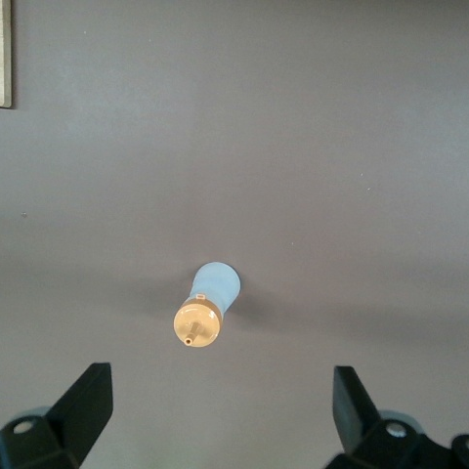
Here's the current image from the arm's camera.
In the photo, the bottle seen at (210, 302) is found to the left of the gripper.
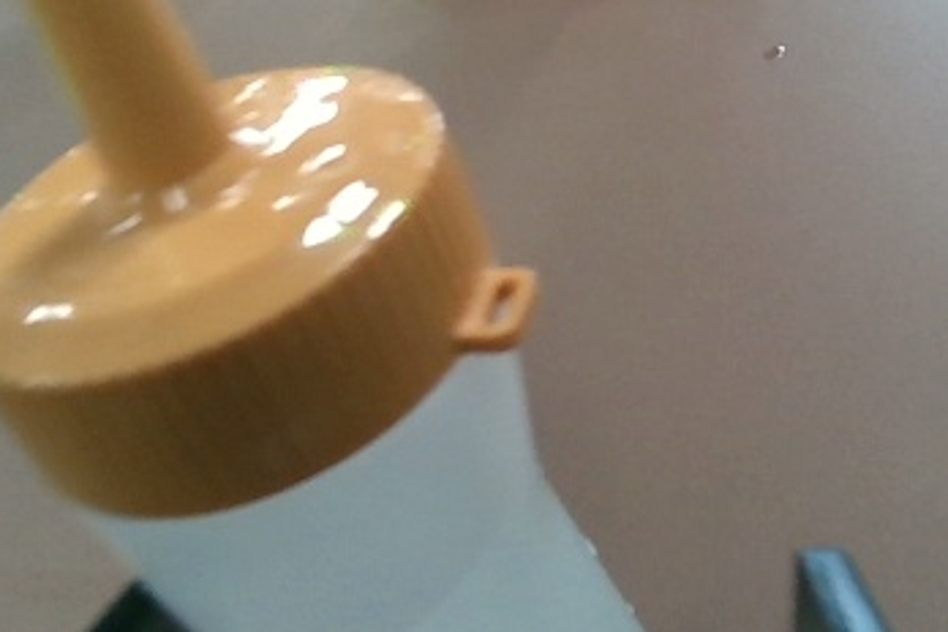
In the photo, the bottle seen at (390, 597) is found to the left of the gripper.
